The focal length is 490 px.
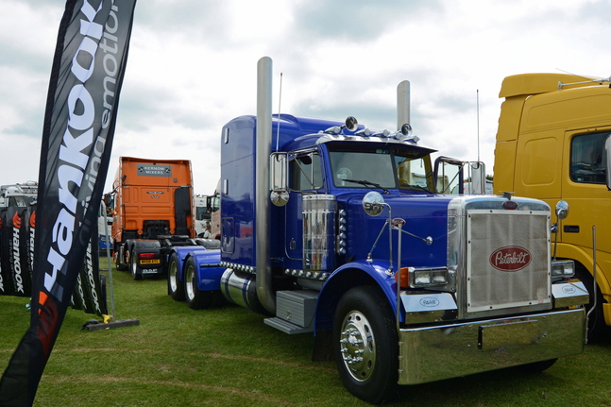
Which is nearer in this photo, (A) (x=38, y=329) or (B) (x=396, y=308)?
(A) (x=38, y=329)

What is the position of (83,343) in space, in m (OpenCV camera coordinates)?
(-2.77, 1.74, 6.08)

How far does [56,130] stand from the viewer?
10.4ft

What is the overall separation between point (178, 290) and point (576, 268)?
6522mm

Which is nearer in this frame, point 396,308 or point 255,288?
point 396,308

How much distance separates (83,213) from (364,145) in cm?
316

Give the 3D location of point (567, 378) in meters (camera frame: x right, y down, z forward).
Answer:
(2.53, 1.69, 4.74)

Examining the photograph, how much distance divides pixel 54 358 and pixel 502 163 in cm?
609

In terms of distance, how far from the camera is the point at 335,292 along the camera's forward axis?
4839 mm

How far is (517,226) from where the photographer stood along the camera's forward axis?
4.19m

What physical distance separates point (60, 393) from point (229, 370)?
5.07ft

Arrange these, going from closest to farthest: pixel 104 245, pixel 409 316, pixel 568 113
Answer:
pixel 409 316 → pixel 568 113 → pixel 104 245

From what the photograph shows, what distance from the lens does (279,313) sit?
5638mm

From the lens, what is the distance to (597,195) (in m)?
5.67

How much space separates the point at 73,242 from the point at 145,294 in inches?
297

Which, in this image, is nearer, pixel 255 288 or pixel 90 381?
pixel 90 381

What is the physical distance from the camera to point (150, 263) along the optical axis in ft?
41.9

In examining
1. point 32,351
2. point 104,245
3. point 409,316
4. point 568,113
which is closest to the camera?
point 32,351

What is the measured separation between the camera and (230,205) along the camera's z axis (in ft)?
22.6

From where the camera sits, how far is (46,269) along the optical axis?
303 cm

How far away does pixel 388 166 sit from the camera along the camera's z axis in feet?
18.0

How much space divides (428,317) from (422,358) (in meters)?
0.31

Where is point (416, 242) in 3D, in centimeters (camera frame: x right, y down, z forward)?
(99, 34, 436)
